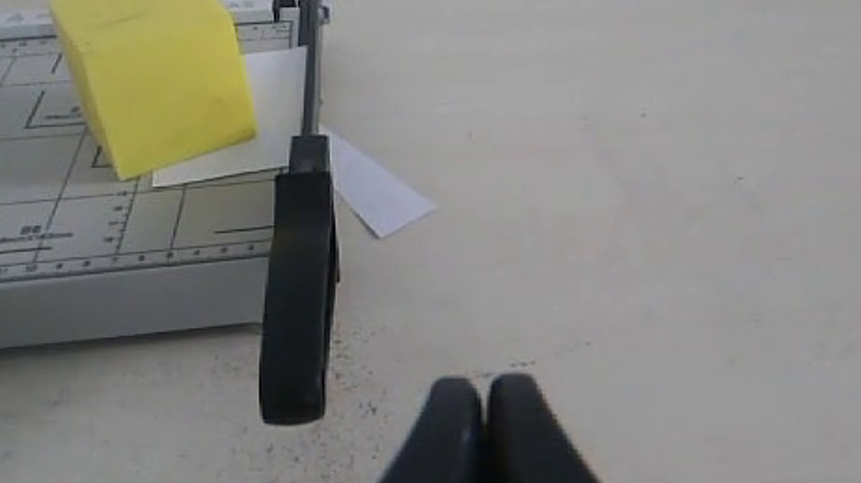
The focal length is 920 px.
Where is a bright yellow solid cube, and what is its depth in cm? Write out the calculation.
Position in the image: (150, 47)
Edge pixels: (80, 92), (238, 41)
Size in the image = √((238 − 80)² + (92 − 41)²) = 166 px
Real size ≈ 6.6 cm
Distance = focal length × real size / size in the image = 920 × 6.6 / 166 = 36.6 cm
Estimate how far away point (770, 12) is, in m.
0.59
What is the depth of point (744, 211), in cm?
42.9
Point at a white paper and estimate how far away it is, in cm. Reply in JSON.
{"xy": [373, 193], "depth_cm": 44.6}
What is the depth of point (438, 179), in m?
0.45
